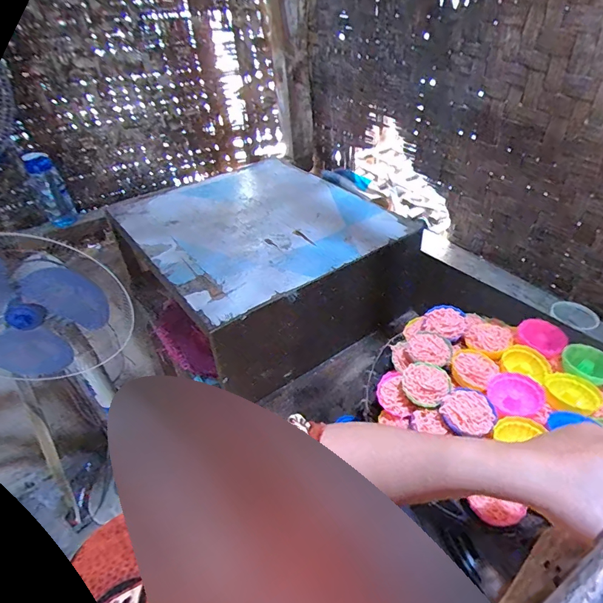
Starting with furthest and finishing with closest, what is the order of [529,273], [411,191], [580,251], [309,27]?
1. [411,191]
2. [309,27]
3. [529,273]
4. [580,251]

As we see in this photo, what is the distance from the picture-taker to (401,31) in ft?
3.296

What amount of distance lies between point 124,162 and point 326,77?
68.9 cm

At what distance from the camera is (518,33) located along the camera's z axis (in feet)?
2.534

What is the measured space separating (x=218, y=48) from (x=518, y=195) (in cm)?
94.7

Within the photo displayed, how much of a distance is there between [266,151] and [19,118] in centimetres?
75.7

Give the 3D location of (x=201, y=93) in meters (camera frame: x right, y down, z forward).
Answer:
(-0.313, -0.652, 1.294)

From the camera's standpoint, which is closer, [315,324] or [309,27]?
[315,324]

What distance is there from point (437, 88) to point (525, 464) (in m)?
0.957

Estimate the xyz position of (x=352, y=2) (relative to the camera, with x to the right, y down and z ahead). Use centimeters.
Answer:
(13.5, -79.0, 108.8)

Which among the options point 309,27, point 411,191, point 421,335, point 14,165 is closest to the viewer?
point 421,335

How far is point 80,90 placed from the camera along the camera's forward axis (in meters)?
1.058

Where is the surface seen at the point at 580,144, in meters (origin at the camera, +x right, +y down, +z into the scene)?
(0.506, -0.285, 0.748)

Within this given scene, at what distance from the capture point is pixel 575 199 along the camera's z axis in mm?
800

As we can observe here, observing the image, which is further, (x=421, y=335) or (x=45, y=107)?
(x=45, y=107)

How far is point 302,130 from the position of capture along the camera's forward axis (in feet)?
4.885

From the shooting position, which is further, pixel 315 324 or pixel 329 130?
pixel 329 130

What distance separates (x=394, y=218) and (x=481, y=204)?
267 millimetres

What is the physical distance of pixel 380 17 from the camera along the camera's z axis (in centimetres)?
102.9

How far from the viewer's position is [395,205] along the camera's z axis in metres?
1.322

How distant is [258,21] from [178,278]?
932 mm

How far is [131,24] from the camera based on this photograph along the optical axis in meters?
1.084

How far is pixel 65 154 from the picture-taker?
1134 mm
